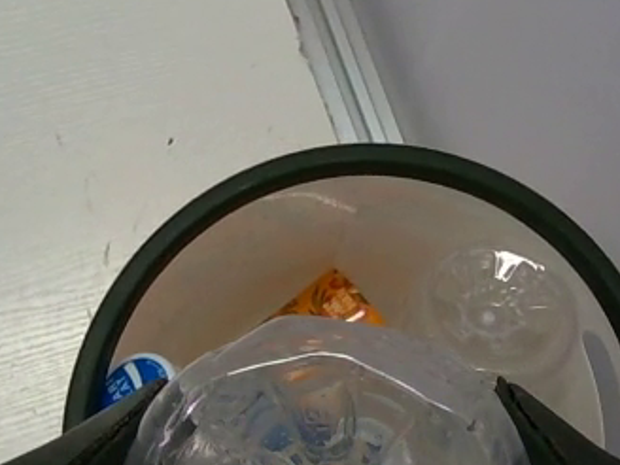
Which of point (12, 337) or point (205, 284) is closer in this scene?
point (205, 284)

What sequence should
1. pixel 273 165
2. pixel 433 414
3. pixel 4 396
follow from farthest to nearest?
pixel 4 396 > pixel 273 165 > pixel 433 414

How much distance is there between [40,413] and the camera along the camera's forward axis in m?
0.453

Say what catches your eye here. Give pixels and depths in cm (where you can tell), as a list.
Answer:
- orange bottle (329, 301): 33.0 cm
- white bin (169, 246): 23.8 cm
- blue cap (140, 375)

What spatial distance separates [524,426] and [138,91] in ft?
1.438

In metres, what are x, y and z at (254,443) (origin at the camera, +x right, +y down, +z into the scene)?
(-0.009, 0.034, 0.119)

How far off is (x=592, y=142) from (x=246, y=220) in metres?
0.167

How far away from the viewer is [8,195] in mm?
486

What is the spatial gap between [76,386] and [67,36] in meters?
0.350

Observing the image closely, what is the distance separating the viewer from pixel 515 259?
0.272 metres

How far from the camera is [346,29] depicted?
555 millimetres

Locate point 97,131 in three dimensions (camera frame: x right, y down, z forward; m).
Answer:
(-0.137, -0.064, 0.501)

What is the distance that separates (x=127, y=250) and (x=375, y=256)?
227 millimetres

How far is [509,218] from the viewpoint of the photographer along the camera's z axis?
0.853 ft

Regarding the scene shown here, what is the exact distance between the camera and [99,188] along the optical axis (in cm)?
49.1

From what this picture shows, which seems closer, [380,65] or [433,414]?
[433,414]

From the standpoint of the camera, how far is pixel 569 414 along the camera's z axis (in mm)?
278

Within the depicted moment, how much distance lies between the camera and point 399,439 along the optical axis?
11.8 cm
